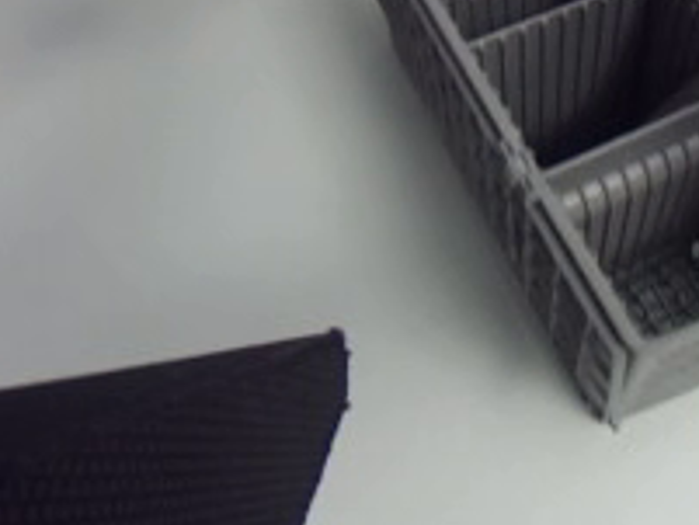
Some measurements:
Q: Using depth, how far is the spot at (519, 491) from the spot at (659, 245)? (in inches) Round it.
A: 4
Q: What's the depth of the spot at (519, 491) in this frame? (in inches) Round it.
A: 11
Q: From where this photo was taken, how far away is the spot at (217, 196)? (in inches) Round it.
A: 14
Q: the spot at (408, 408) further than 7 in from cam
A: Yes
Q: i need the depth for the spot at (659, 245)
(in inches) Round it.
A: 10
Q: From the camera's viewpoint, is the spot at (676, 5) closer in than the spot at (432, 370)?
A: Yes
